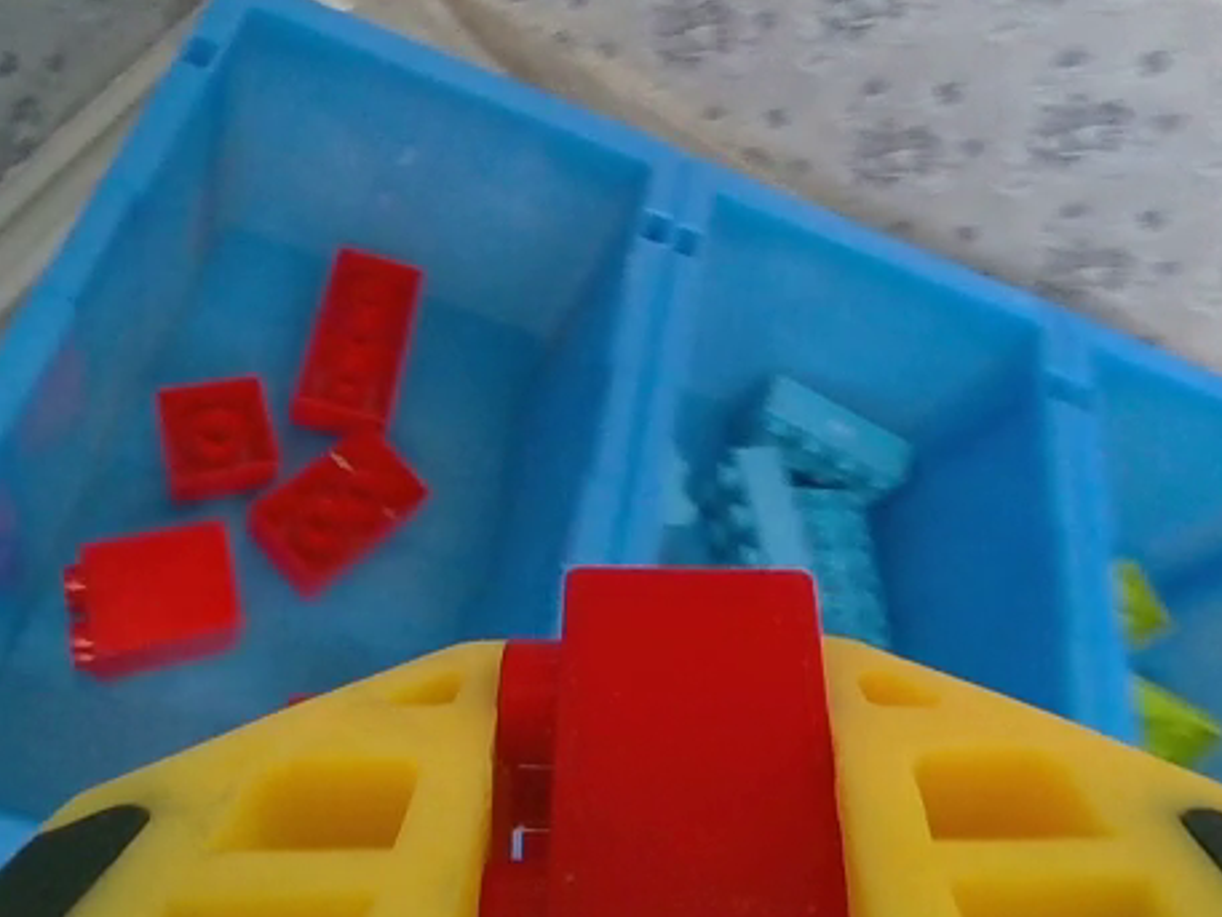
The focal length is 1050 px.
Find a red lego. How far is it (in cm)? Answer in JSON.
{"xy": [153, 600], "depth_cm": 29.0}
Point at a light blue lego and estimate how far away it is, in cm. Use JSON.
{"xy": [840, 453], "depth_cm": 40.9}
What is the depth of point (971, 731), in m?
0.072
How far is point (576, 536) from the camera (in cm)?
26.3
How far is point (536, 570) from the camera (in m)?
0.288
